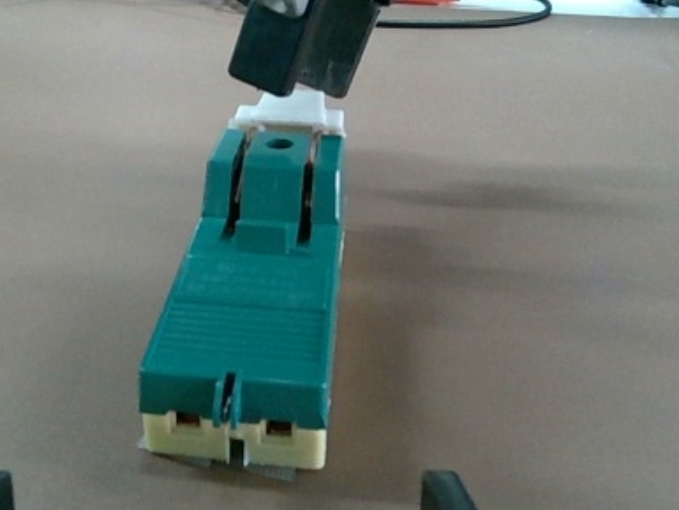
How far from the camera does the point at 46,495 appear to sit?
0.15m

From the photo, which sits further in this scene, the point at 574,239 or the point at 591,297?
the point at 574,239

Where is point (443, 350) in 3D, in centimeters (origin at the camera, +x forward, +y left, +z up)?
(20.8, -3.1, -2.9)

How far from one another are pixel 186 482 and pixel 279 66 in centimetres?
12.3

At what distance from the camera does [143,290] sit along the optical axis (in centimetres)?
22.6

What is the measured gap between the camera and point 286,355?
159 millimetres

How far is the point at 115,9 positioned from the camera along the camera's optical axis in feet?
1.88

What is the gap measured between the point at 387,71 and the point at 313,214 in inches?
10.45

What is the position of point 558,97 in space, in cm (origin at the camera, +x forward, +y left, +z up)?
(41.7, -12.8, 9.3)

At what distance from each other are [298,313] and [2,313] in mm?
105

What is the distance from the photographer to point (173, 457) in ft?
0.54

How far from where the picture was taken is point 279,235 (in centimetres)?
19.6

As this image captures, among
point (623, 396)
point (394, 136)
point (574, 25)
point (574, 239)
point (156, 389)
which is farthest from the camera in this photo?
point (574, 25)

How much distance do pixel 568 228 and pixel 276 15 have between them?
0.15 m

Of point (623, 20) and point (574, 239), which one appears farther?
point (623, 20)

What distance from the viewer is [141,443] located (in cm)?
16.8

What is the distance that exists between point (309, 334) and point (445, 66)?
13.35 inches

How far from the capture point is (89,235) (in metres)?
0.25

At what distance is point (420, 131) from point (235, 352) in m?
0.23

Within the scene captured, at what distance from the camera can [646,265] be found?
25.8cm

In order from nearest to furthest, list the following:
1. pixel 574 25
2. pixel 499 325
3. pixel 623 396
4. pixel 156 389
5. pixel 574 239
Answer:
pixel 156 389
pixel 623 396
pixel 499 325
pixel 574 239
pixel 574 25

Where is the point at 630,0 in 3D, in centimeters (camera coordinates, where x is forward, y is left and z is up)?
(68.2, -27.7, 24.3)

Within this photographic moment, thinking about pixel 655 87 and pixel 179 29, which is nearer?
pixel 655 87
